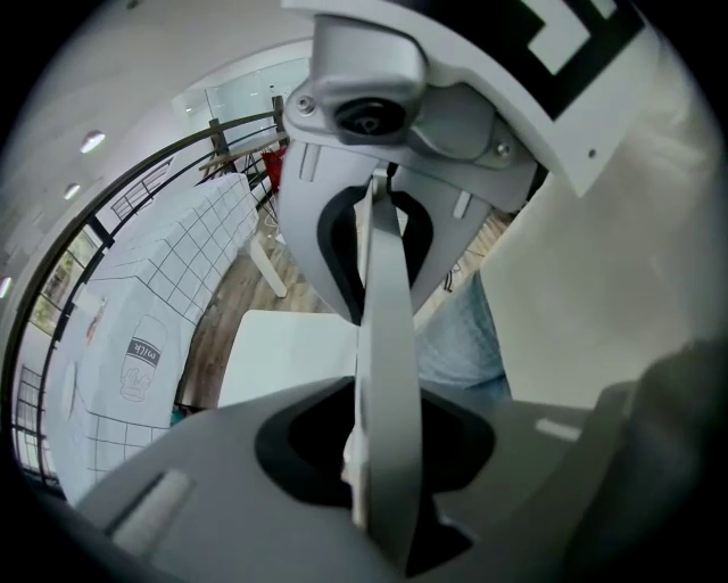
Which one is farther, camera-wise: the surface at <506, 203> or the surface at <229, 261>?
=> the surface at <229, 261>
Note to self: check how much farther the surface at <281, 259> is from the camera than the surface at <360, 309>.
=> roughly 1099 mm
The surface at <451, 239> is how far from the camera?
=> roughly 93 mm
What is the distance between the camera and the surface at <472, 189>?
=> roughly 71 mm
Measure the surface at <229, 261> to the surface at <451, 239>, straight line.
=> roughly 688 mm
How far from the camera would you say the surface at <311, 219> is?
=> roughly 88 mm
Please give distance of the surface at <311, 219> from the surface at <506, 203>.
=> roughly 106 mm
